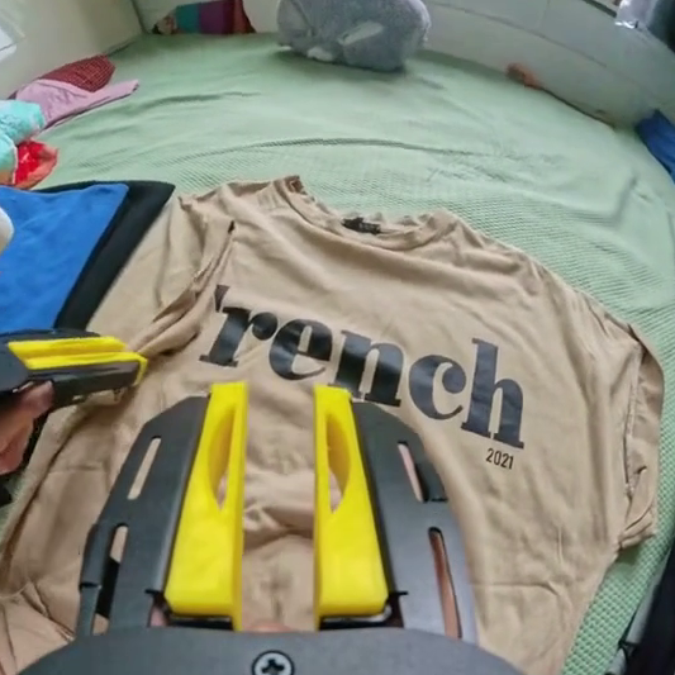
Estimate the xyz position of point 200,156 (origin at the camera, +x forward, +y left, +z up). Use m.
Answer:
(0.469, 0.191, 0.275)

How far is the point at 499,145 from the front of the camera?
599 millimetres

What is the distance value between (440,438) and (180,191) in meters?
0.423

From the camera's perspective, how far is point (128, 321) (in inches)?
12.01

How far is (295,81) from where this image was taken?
70.3 centimetres

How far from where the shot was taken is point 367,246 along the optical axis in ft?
1.200

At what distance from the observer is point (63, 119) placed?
0.626 m

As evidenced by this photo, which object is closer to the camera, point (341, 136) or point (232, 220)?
point (232, 220)

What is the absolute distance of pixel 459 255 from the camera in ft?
1.258

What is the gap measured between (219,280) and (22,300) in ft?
0.690

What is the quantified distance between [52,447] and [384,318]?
32.5cm

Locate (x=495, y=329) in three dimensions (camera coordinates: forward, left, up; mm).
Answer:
(329, -153, 11)

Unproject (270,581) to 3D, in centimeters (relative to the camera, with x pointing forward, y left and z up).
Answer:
(20.0, 4.2, -16.5)

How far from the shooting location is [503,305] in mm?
348

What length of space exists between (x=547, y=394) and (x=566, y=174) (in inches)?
20.38

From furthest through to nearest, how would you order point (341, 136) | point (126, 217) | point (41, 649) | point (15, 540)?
point (341, 136) > point (126, 217) > point (15, 540) > point (41, 649)

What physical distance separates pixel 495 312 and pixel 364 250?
146mm

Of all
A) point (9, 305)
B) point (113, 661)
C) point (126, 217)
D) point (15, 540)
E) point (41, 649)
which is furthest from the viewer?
point (126, 217)

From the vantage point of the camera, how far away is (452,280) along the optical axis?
1.178 ft

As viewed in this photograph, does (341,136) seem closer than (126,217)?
No

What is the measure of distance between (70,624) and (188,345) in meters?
0.273

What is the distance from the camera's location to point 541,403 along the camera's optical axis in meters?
0.286
